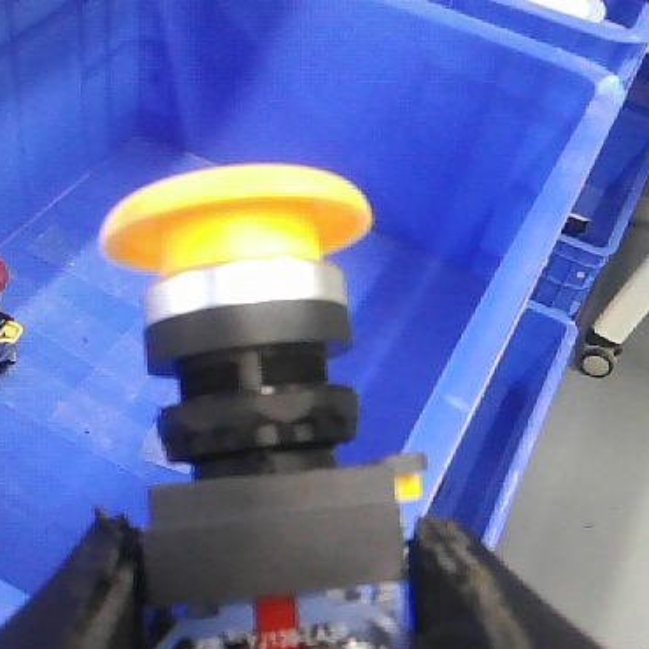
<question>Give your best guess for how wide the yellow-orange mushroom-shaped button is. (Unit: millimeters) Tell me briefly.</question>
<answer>Somewhere near 11 mm.</answer>
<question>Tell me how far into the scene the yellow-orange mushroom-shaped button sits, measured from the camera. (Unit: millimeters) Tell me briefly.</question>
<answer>Estimated at 106 mm.</answer>
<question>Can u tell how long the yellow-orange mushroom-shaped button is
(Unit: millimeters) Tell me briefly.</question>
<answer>Estimated 34 mm.</answer>
